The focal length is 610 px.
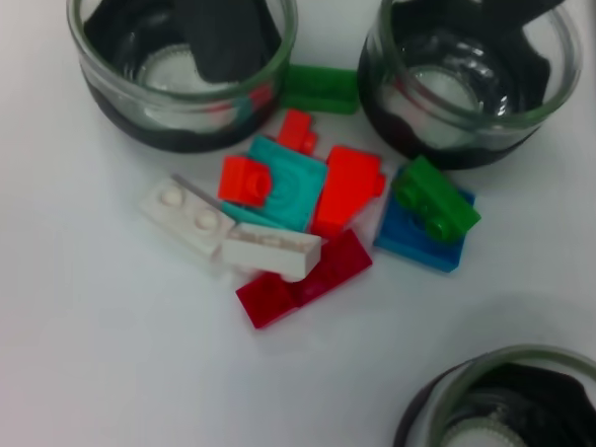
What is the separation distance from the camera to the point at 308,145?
24.1cm

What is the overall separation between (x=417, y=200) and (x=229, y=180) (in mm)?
69

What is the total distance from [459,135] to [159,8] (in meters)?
0.122

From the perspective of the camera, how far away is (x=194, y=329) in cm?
21.3

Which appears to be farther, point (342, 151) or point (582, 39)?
point (582, 39)

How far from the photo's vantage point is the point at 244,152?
237 mm

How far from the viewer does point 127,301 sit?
8.40 inches

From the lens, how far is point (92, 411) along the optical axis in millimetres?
199

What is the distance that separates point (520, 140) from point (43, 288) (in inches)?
7.04

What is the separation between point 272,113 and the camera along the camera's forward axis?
0.239 metres

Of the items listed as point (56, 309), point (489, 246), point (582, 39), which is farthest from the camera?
point (582, 39)

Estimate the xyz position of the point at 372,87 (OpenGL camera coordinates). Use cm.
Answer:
(2.9, 5.2, -23.6)

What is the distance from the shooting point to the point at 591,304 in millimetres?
238

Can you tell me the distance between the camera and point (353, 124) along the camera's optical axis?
0.253 metres

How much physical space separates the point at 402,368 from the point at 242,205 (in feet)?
0.269

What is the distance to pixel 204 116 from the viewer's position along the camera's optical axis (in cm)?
20.6

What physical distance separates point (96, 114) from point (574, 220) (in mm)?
194

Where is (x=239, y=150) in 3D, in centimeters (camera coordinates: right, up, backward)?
(-2.3, 2.8, -23.8)

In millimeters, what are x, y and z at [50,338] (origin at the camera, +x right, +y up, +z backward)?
(-82, -38, -206)

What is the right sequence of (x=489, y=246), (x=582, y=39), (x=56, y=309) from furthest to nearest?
(x=582, y=39) → (x=489, y=246) → (x=56, y=309)

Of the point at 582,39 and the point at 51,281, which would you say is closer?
the point at 51,281

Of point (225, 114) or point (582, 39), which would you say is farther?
point (582, 39)

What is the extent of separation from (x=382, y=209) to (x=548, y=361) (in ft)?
0.260
